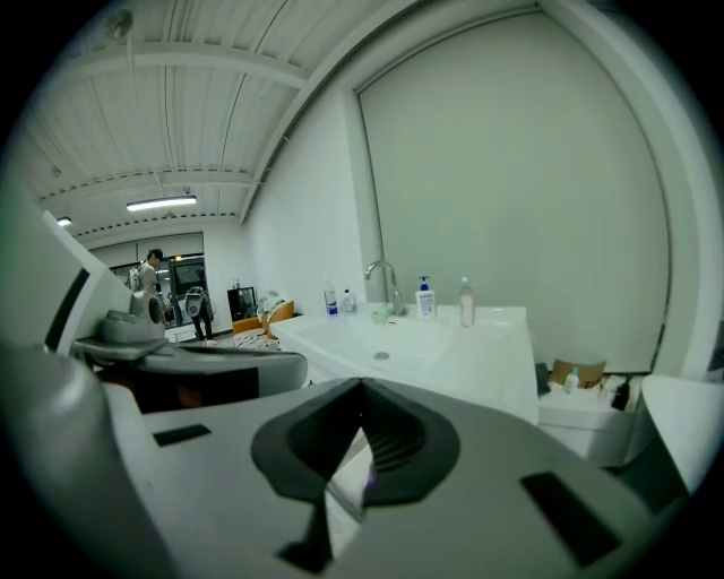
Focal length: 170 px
**Question:** Given the spot at column 335, row 336 and the sink @ column 476, row 351, return the one farther from the camera.
**Answer:** the spot at column 335, row 336

**Question:** Given the spot at column 354, row 365 and the bottles @ column 425, row 297, return the one farther from the camera.
**Answer:** the bottles @ column 425, row 297

**Question:** Given the spot at column 277, row 221 and the spot at column 460, row 344, return the one farther from the camera.
**Answer:** the spot at column 277, row 221

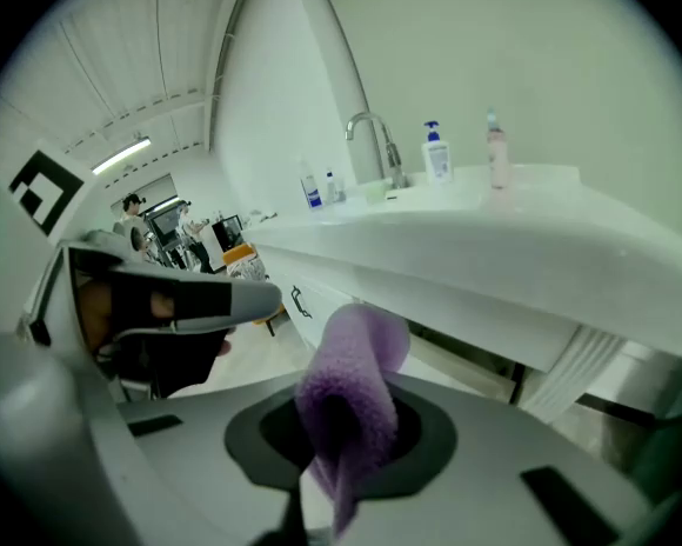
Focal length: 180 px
**Question:** Given the spot at column 499, row 192 and the spot at column 240, row 179, return the one farther from the camera.
**Answer:** the spot at column 240, row 179

**Question:** Given the spot at column 262, row 191 and the spot at column 202, row 152, return the one farther from the camera.
**Answer:** the spot at column 202, row 152

**Question:** Given the spot at column 328, row 154 and the spot at column 251, row 199, return the one farther from the camera.
**Answer:** the spot at column 251, row 199

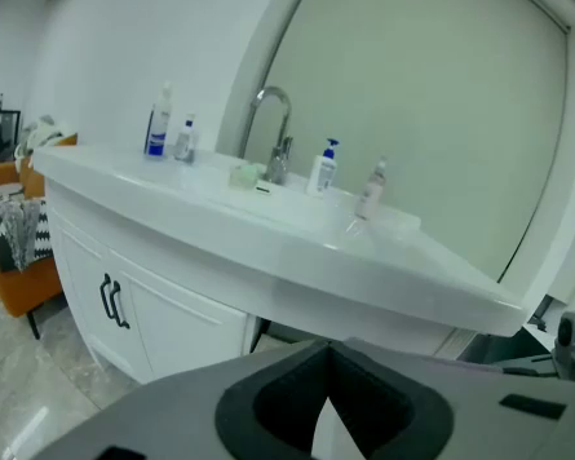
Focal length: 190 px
**Question:** Given the sink cabinet @ column 154, row 305 and the tap @ column 279, row 162, return the one farther from the camera.
**Answer:** the tap

**Question:** Given the spot at column 446, row 331 and the spot at column 392, row 197, return the one farther from the camera.
**Answer:** the spot at column 392, row 197

**Question:** Given the counter @ column 284, row 243 and the spot at column 224, row 147, return the one farther from the camera.
**Answer:** the spot at column 224, row 147

